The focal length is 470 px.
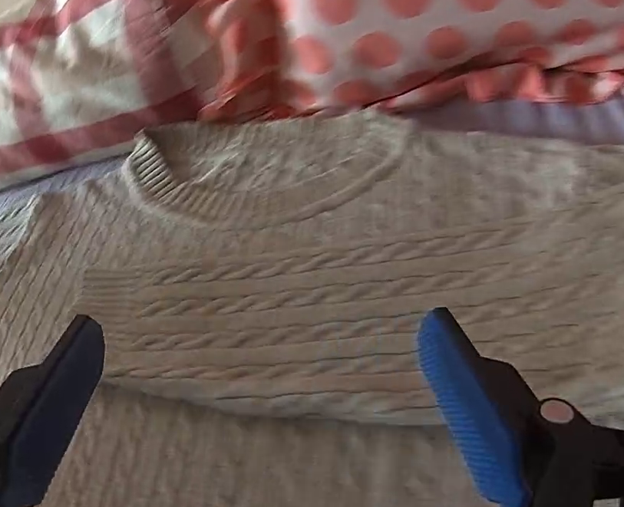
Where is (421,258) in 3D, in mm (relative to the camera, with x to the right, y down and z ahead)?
(54, 3, 230)

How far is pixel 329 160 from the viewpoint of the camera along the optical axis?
0.296 m

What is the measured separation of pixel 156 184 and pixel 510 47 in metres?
0.265

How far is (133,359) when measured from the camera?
0.230 metres

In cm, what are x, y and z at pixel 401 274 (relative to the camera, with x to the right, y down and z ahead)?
(4.3, 1.0, 22.7)

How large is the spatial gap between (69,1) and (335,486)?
387 mm

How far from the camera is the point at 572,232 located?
207 mm

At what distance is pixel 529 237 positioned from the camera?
21.7cm

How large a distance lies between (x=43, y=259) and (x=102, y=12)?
19.6 centimetres

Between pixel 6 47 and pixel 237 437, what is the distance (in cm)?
37.3

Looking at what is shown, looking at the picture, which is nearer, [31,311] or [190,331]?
[190,331]

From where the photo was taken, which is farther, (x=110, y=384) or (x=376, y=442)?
(x=110, y=384)

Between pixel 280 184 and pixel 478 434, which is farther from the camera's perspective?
pixel 280 184

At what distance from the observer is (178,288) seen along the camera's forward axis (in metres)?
0.259

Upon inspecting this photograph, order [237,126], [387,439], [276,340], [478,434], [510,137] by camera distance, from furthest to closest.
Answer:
1. [237,126]
2. [510,137]
3. [276,340]
4. [387,439]
5. [478,434]

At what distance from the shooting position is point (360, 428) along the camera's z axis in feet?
0.613

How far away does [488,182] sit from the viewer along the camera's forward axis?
0.819ft

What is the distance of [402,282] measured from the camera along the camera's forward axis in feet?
0.732

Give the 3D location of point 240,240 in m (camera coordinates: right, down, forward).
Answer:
(-0.042, -0.008, 0.277)

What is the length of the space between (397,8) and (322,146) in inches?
4.04

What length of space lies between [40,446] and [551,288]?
19.9 centimetres

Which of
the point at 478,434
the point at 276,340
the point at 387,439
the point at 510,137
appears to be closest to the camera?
the point at 478,434

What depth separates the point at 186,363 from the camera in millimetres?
221
